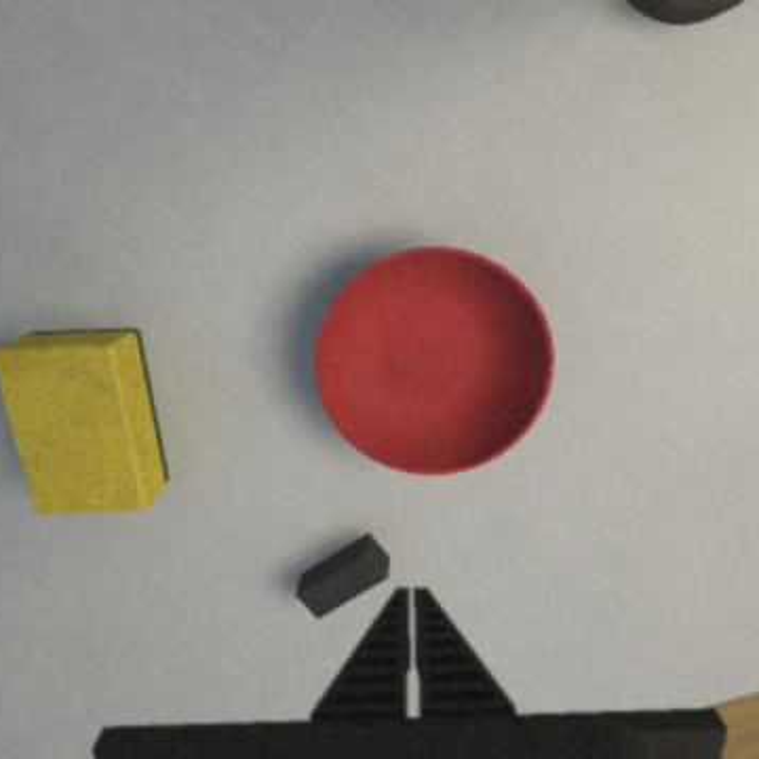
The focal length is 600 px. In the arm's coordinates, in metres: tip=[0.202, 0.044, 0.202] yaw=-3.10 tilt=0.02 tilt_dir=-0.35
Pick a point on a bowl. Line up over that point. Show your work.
Bowl: at (433, 361)
Going straight down, the gripper lands at: (413, 364)
Offset right in the picture ≈ 0.013 m
Offset up in the picture ≈ 0.001 m
Picture right, in the arm's axes = (cos(yaw), sin(yaw)) = (cos(-3.10), sin(-3.10)) = (-0.999, -0.042)
Picture up, in the arm's axes = (-sin(yaw), cos(yaw)) = (0.042, -0.999)
Move = offset right · picture right + offset up · picture up = 0.013 · (-0.999, -0.042) + 0.001 · (0.042, -0.999) = (-0.013, -0.002) m
New position = tip + move = (0.202, 0.044) + (-0.013, -0.002) = (0.189, 0.042) m
Distance to move = √((-0.013)² + (-0.002)²) = 0.013 m
Lined up before moving (within 0.02 m)? 0.013 < 0.02, so yes
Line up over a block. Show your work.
Block: at (344, 576)
Going straight down, the gripper lands at: (413, 364)
Offset right in the picture ≈ -0.048 m
Offset up in the picture ≈ -0.141 m
Picture right, in the arm's axes = (cos(yaw), sin(yaw)) = (cos(-3.10), sin(-3.10)) = (-0.999, -0.042)
Picture up, in the arm's axes = (-sin(yaw), cos(yaw)) = (0.042, -0.999)
Move = offset right · picture right + offset up · picture up = -0.048 · (-0.999, -0.042) + (-0.141) · (0.042, -0.999) = (0.042, 0.143) m
New position = tip + move = (0.202, 0.044) + (0.042, 0.143) = (0.244, 0.187) m
Distance to move = √(0.042² + 0.143²) = 0.149 m
Lined up before moving (within 0.02 m)? 0.149 ≥ 0.02, so no
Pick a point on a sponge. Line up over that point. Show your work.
Sponge: at (83, 418)
Going straight down, the gripper lands at: (413, 364)
Offset right in the picture ≈ -0.190 m
Offset up in the picture ≈ -0.019 m
Picture right, in the arm's axes = (cos(yaw), sin(yaw)) = (cos(-3.10), sin(-3.10)) = (-0.999, -0.042)
Picture up, in the arm's axes = (-sin(yaw), cos(yaw)) = (0.042, -0.999)
Move = offset right · picture right + offset up · picture up = -0.190 · (-0.999, -0.042) + (-0.019) · (0.042, -0.999) = (0.189, 0.027) m
New position = tip + move = (0.202, 0.044) + (0.189, 0.027) = (0.391, 0.071) m
Distance to move = √(0.189² + 0.027²) = 0.191 m
Lined up before moving (within 0.02 m)? 0.191 ≥ 0.02, so no
